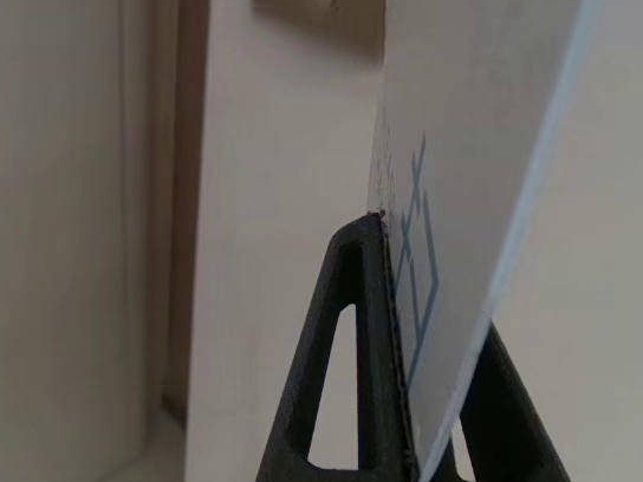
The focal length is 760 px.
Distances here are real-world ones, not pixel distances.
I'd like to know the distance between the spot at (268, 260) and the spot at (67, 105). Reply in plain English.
The segment joining the spot at (268, 260) and the spot at (67, 105) has a length of 15.8 inches.

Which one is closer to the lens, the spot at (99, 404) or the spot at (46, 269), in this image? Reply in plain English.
Out of the spot at (99, 404) and the spot at (46, 269), closest to the camera is the spot at (46, 269).

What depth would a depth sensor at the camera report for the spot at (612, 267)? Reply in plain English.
The distance between the camera and the spot at (612, 267) comes out to 13.1 inches.

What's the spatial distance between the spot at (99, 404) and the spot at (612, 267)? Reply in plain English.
The spot at (612, 267) lies at a distance from the spot at (99, 404) of about 32.4 inches.

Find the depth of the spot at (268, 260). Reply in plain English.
The camera sees the spot at (268, 260) at a depth of 17.0 inches.

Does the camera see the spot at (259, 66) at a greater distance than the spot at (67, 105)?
no

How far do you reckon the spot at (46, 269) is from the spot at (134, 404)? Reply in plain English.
Measured point to point, the spot at (46, 269) and the spot at (134, 404) are 12.1 inches apart.

